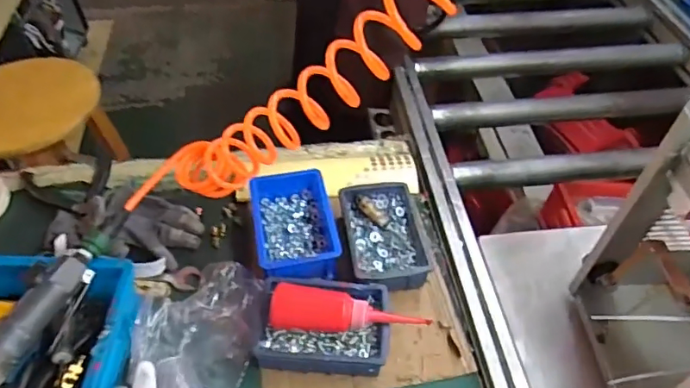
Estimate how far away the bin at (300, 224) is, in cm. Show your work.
Edge pixels: (296, 171), (295, 277)
Physical span ~ 13.6 cm
Span in the image = sqrt((296 - 295)**2 + (277 - 171)**2) = 106 px
Focal length ~ 510 px
Distance = focal length * physical span / span in the image = 510 * 13.6 / 106 = 65.4 cm
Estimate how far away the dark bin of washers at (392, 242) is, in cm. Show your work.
Edge pixels: (375, 183), (397, 290)
Physical span ~ 13.8 cm
Span in the image = sqrt((397 - 375)**2 + (290 - 183)**2) = 109 px
Distance = focal length * physical span / span in the image = 510 * 13.8 / 109 = 64.6 cm
